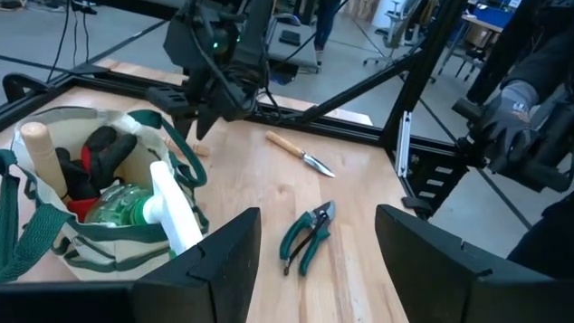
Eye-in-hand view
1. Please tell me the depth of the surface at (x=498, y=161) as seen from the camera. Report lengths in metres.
0.644 m
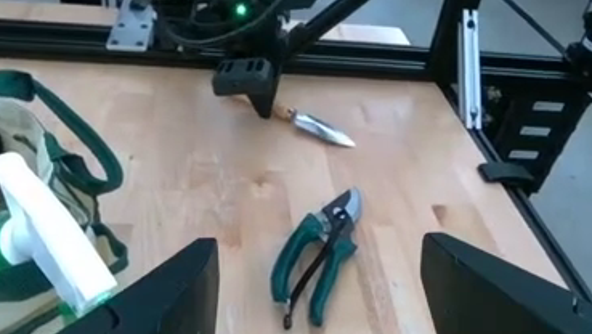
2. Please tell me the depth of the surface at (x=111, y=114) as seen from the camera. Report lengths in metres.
0.554 m
